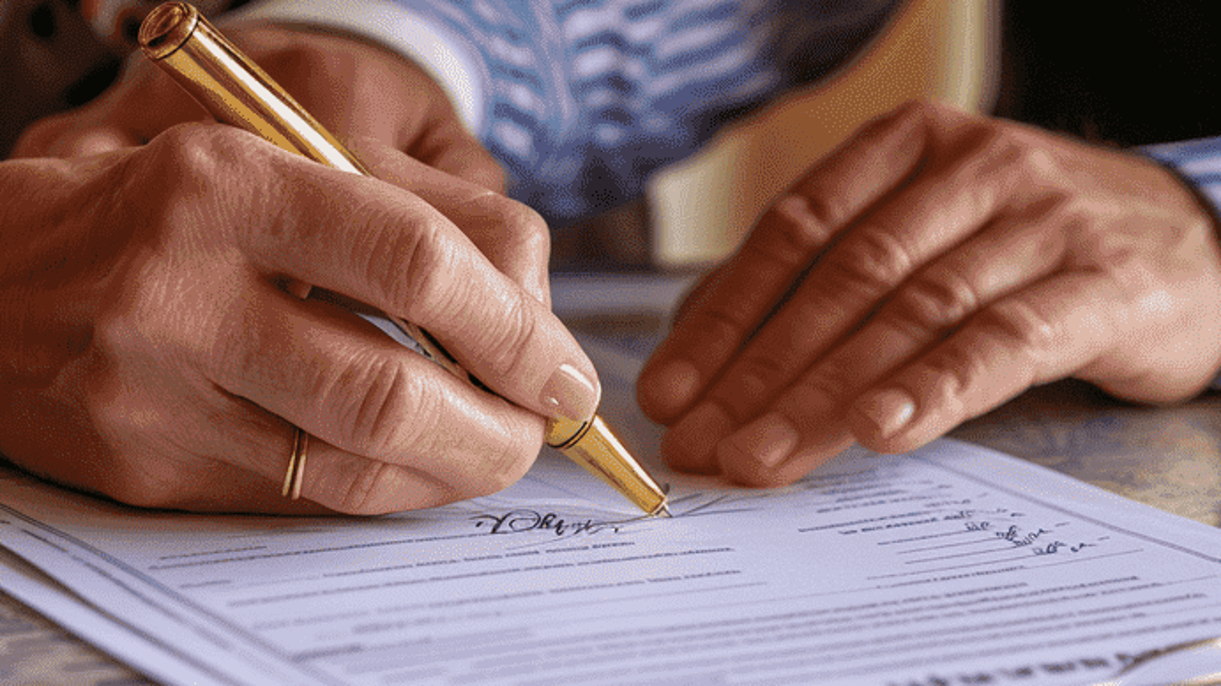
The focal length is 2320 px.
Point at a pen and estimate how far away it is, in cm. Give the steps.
Position in the image: (308, 140)
Edge pixels: (159, 7), (658, 511)
Size in the image = √((658 − 159)² + (511 − 7)²) = 709 px
Physical size ≈ 12.3 cm
Distance from the camera = focal length × physical size / size in the image = 2320 × 12.3 / 709 = 40.2 cm
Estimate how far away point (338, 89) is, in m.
0.527
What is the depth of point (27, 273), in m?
0.420
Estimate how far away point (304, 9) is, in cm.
58.4
